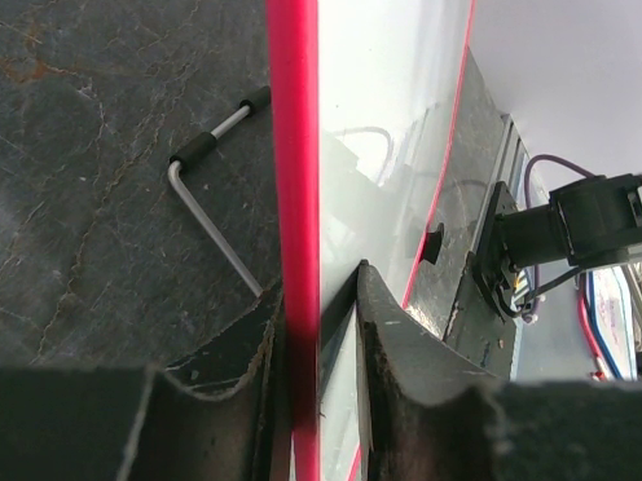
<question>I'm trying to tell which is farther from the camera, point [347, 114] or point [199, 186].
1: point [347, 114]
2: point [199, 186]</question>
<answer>2: point [199, 186]</answer>
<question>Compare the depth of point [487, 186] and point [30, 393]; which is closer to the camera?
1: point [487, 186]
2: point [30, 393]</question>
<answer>2: point [30, 393]</answer>
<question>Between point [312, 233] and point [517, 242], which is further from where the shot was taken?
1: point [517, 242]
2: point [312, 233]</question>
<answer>1: point [517, 242]</answer>
